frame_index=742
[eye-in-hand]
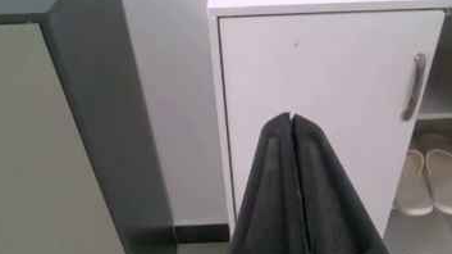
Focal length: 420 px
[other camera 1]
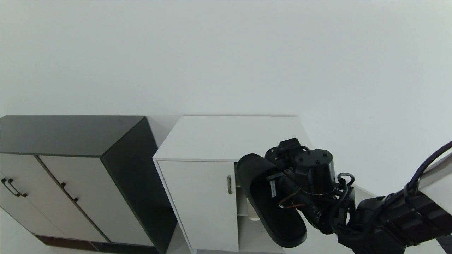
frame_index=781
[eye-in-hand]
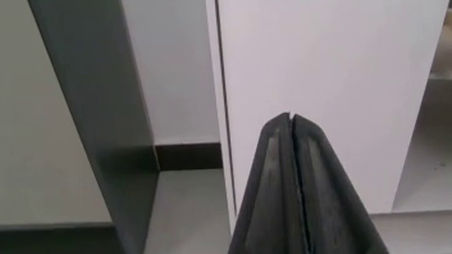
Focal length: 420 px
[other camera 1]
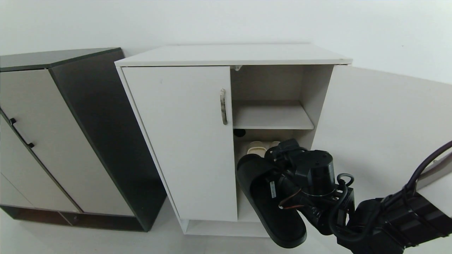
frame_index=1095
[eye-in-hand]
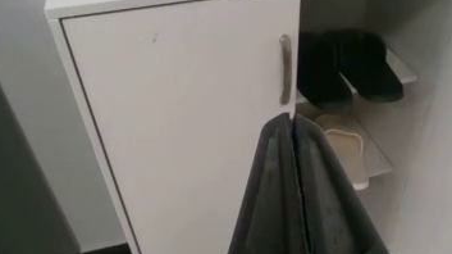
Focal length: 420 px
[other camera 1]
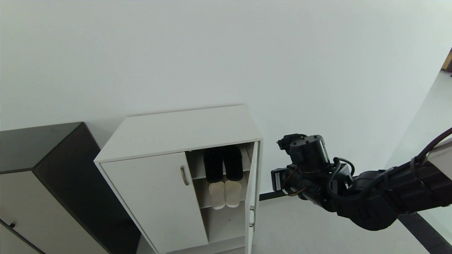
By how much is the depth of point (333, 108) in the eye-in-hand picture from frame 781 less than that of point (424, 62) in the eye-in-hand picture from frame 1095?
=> 0.104 m
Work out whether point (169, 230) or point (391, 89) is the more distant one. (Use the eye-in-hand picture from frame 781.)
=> point (169, 230)
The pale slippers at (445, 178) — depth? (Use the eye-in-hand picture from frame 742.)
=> 0.723 m
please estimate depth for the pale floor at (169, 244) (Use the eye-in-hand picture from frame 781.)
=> 0.765 m
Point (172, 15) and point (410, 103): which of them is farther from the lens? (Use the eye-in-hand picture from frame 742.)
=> point (172, 15)
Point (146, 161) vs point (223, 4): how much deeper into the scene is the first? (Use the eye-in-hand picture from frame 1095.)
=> 0.100 m
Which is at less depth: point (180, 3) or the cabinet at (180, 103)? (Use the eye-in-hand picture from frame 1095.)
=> point (180, 3)
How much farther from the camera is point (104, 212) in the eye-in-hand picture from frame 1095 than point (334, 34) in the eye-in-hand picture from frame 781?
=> 0.485 m
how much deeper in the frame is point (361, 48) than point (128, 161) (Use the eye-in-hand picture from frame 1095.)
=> 0.130 m
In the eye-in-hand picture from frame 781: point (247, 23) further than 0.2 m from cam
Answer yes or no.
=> yes
